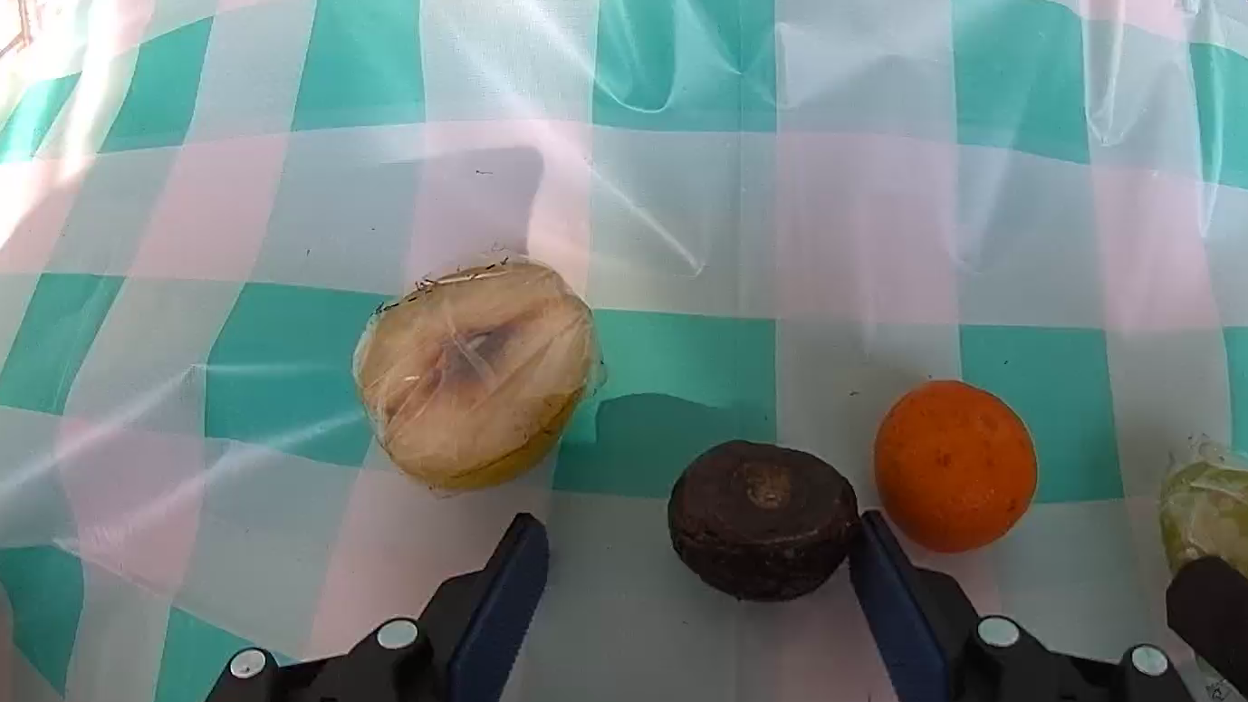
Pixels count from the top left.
Suppose the image is mirrored top-to-bottom; is the wrapped halved yellow fruit @ (475, 379) then positioned lower in it than the dark brown fruit @ (760, 532)?

yes

If someone pokes the right side of the wrapped halved yellow fruit @ (475, 379) from the camera's perspective, does it slide closer or farther with respect to the dark brown fruit @ (760, 532)?

farther

If a vertical line is drawn on the image halfway between the dark brown fruit @ (760, 532) and the wrapped halved yellow fruit @ (475, 379), is the dark brown fruit @ (760, 532) to its right or left?

right

